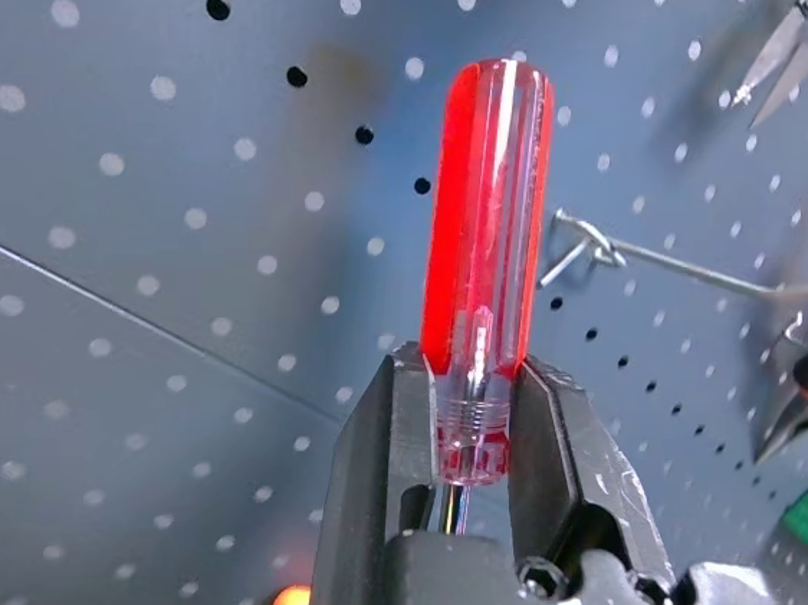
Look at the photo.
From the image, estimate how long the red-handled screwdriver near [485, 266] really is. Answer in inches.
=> 3.2in.
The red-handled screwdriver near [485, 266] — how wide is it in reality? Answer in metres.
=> 0.021m.
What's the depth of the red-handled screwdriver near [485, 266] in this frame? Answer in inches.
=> 4.1in.
